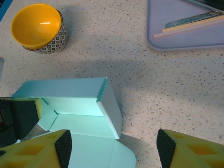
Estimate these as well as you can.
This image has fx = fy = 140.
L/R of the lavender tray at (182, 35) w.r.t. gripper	Right.
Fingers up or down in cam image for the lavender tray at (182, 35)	Up.
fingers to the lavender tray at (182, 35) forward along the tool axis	0.21 m.
